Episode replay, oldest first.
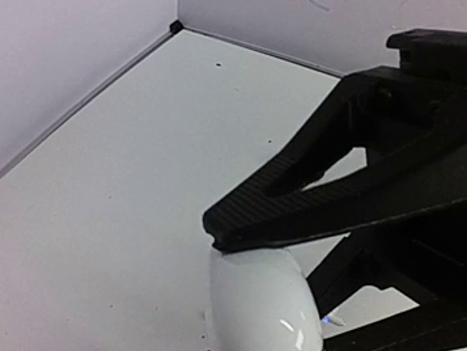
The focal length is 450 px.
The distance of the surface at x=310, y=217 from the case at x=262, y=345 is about 0.031m.
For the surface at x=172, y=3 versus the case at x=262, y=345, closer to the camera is the case at x=262, y=345.
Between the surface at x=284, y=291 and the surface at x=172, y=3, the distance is 0.891m.
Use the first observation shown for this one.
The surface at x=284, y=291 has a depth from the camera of 0.084m.
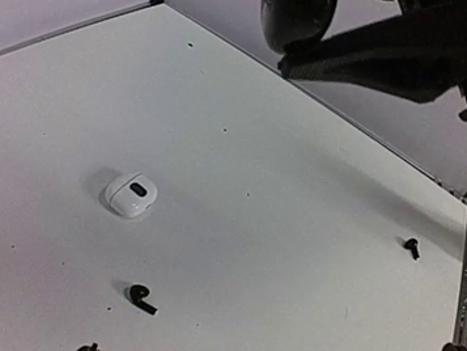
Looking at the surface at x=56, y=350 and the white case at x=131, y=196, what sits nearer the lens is the surface at x=56, y=350.
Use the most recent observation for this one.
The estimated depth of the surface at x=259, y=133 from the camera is 0.647m.
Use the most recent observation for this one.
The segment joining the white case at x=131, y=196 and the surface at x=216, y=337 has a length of 0.164m.
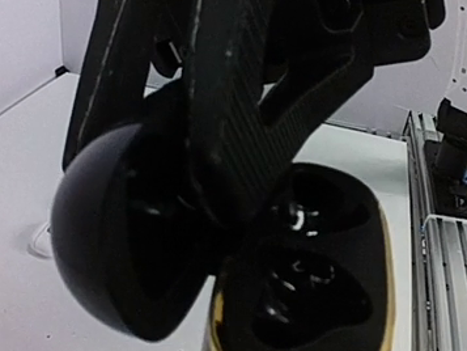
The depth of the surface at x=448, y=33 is 0.692m.
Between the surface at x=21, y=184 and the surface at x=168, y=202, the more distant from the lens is the surface at x=21, y=184.
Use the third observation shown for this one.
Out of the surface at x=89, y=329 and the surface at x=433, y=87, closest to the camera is the surface at x=89, y=329.
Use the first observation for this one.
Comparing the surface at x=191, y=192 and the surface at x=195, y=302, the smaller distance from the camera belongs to the surface at x=195, y=302.
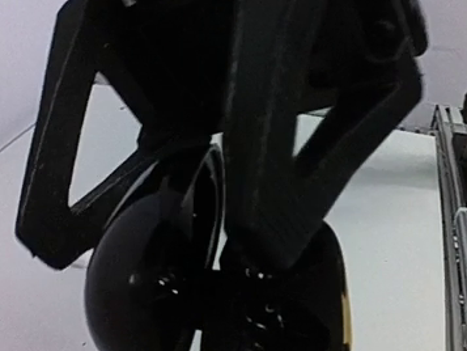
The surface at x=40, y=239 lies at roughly 0.097m from the camera.
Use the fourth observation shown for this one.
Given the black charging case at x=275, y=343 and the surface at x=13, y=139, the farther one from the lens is the surface at x=13, y=139.
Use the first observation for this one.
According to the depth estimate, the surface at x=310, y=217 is 0.096m from the camera.
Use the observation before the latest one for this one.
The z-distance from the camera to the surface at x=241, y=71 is 0.060m.
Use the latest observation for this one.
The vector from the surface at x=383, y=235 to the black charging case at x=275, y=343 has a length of 0.505m.
